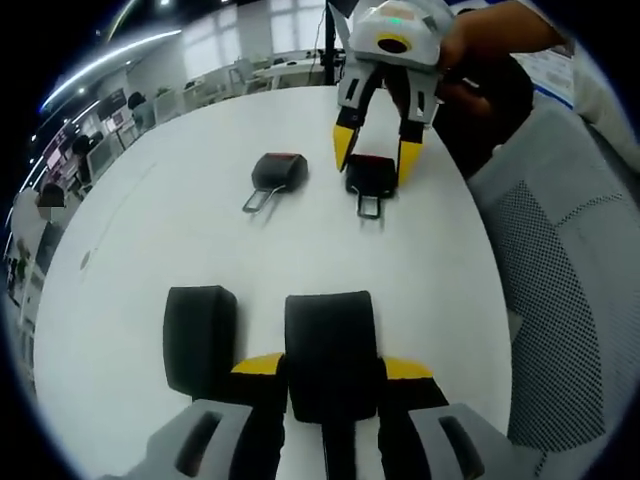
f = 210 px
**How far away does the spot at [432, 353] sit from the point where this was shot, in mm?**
124 millimeters

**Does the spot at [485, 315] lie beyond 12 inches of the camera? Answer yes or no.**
No

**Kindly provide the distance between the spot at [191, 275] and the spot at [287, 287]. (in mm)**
92 millimeters

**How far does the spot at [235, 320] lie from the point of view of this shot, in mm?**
137 millimeters

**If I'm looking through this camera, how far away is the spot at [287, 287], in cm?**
15.4 centimeters

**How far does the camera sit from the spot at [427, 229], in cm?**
18.1 centimeters

